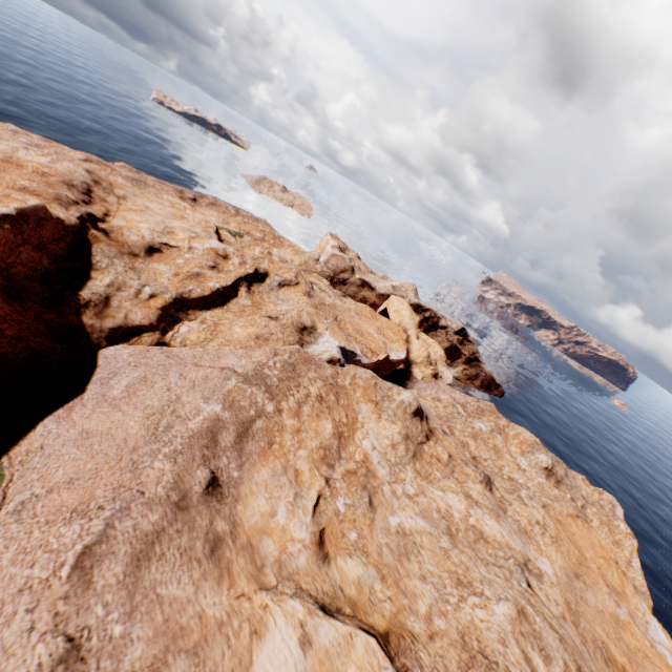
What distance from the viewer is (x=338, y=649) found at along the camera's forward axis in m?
12.8

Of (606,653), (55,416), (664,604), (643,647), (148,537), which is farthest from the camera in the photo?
(664,604)

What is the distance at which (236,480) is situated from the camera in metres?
16.8

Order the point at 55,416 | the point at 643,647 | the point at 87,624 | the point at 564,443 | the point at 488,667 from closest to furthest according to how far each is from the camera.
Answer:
the point at 87,624 → the point at 488,667 → the point at 55,416 → the point at 643,647 → the point at 564,443

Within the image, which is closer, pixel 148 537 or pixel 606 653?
pixel 148 537

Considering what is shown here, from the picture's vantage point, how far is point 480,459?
33500 mm

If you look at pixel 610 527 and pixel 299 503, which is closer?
pixel 299 503

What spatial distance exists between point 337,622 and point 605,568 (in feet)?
81.8

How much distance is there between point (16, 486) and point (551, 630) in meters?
26.1

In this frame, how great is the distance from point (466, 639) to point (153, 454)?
16.7 m

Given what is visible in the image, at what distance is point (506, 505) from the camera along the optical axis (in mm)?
27062

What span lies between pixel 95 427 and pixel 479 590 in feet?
70.9

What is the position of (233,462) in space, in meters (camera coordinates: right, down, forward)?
(-5.26, 6.50, 17.27)

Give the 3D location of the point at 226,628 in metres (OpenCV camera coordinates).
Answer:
(-3.81, 10.16, 11.67)

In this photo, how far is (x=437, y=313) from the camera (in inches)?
2788

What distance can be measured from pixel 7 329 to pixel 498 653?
28046mm

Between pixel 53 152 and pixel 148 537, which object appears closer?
pixel 148 537

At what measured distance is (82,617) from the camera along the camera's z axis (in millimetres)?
10125

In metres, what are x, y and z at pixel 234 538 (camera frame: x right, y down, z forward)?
(-4.47, 8.92, 14.83)

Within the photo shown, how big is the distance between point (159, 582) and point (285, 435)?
31.8 ft

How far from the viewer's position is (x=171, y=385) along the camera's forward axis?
20672mm

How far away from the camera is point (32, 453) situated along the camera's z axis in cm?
1512

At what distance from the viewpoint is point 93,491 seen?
1384cm
